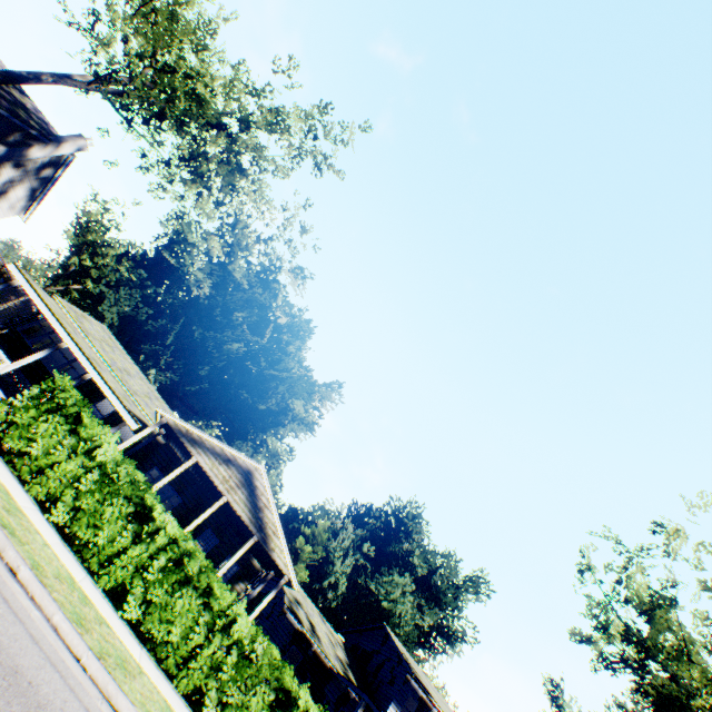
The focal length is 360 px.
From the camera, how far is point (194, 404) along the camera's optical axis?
175 feet

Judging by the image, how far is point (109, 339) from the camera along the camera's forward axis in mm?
25625

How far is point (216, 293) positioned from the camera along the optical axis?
50.8 metres

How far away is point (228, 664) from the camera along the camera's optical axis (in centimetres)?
770

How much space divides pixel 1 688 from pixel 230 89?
21653 mm

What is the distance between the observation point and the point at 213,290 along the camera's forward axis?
51125 millimetres

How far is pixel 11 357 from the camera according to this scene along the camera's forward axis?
1928 centimetres

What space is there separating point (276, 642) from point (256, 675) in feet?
61.4

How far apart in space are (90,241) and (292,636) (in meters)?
46.0

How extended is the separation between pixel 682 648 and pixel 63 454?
3021 centimetres

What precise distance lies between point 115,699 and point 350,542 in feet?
157

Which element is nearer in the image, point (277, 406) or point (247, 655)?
point (247, 655)

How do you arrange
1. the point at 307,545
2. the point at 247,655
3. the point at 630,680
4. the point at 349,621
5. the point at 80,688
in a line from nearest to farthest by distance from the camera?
the point at 80,688 < the point at 247,655 < the point at 630,680 < the point at 307,545 < the point at 349,621

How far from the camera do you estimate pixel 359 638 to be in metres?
32.4

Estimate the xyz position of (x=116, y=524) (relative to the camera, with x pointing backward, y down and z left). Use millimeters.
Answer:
(-7730, 3660, 5206)

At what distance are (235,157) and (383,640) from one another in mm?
37493

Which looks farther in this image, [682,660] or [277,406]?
[277,406]

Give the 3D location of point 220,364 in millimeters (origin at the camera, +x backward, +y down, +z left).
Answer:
(-49500, 1160, 18795)

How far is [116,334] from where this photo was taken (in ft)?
153

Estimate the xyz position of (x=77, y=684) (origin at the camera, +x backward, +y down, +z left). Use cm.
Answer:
(-399, 368, 312)

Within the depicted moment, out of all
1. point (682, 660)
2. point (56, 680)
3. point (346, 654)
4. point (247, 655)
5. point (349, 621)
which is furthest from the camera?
point (349, 621)

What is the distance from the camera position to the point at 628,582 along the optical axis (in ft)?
73.5

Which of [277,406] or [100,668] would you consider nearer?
[100,668]
